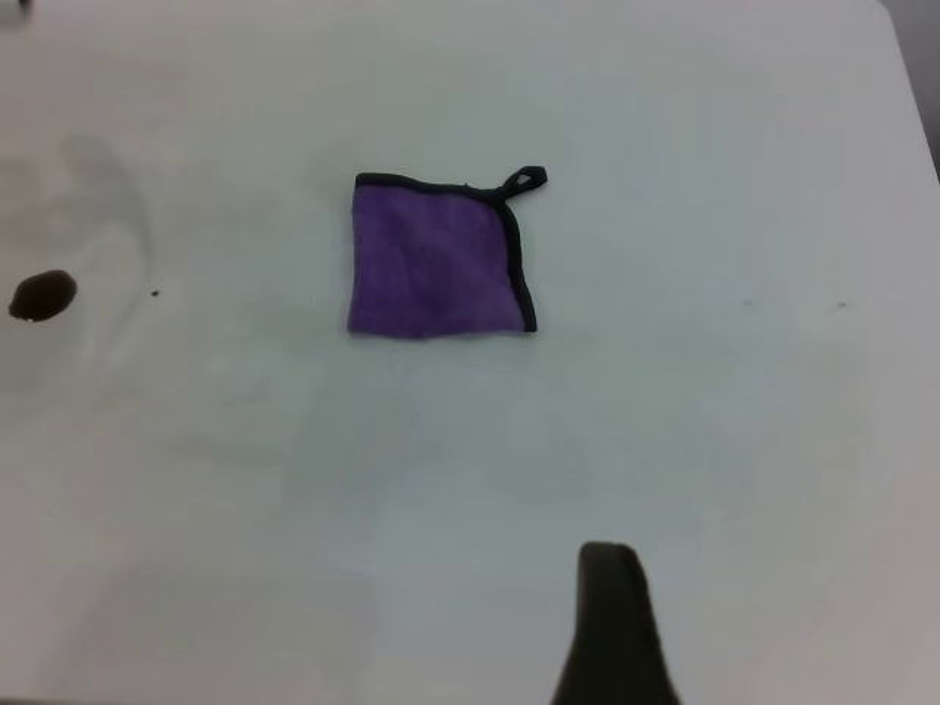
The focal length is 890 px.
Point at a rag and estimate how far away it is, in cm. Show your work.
Location: (435, 257)
Edges: (354, 252), (520, 252)
Apparent size = 520 - 354 = 166 px
True size ≈ 10.7 cm
Depth = focal length × true size / apparent size = 890 × 10.7 / 166 = 57.4 cm
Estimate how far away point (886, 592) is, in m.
0.47
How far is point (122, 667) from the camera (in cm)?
44.9
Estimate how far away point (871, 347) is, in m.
0.55
